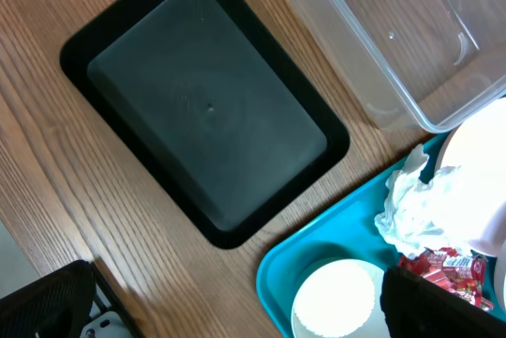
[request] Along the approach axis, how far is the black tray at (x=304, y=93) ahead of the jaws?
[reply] 0.285 metres
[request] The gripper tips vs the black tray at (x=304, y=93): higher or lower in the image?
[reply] Lower
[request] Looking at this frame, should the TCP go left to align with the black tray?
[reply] No
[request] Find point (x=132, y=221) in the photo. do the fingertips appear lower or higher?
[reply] Lower
